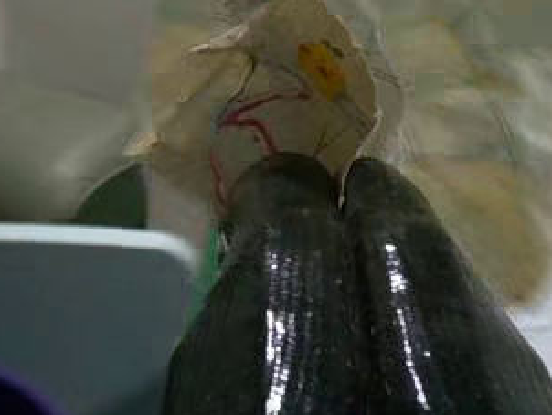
Check which of the surface at (551, 225) and the surface at (92, 154) is farther from the camera.
surface at (92, 154)
What's the depth to the surface at (214, 79), in inches? Just the number.
4.8
Give me the range from the camera to the surface at (417, 212). Measure in inches. Just the number.
3.0
How big is the depth gap between the surface at (90, 214) and the surface at (318, 183), in inches? Just the number.
31.6
What's the camera depth reading for the surface at (238, 158), in inches? Just the number.
4.9
